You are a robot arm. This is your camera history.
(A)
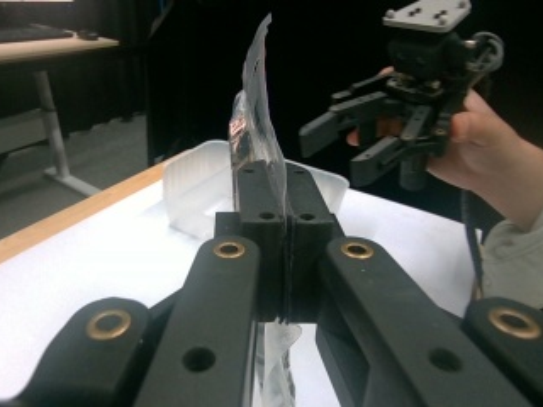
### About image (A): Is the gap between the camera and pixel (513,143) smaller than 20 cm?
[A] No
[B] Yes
A

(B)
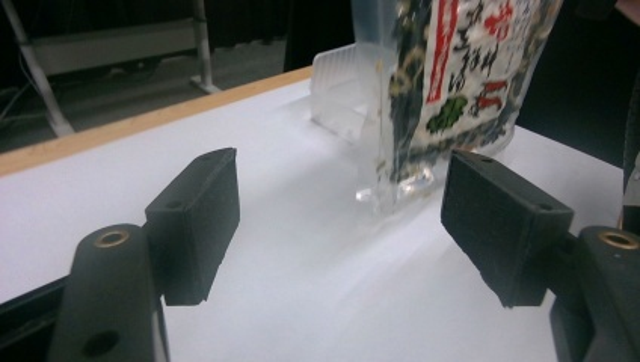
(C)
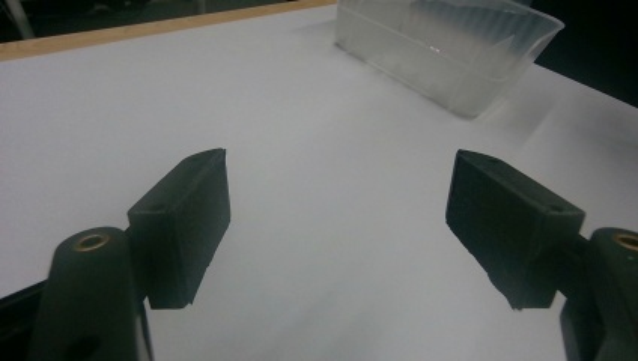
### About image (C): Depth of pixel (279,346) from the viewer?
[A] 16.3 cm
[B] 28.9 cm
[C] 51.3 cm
A

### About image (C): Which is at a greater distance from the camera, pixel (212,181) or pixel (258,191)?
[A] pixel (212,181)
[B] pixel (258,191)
B

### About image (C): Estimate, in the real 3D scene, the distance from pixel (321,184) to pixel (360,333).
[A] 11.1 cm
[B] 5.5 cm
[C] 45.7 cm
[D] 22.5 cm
A

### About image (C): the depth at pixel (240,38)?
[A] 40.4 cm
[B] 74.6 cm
A

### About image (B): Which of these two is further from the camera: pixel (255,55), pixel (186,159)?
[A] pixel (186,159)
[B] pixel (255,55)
B

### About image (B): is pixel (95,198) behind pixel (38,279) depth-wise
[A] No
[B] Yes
B

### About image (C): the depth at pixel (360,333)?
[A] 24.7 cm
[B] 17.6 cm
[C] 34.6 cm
B

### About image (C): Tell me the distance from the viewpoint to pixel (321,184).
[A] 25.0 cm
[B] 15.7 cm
A

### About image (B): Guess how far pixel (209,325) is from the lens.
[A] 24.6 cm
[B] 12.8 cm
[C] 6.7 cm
A

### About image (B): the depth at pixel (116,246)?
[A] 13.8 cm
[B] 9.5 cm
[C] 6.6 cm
C

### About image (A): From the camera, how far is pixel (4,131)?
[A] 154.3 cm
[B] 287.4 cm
A

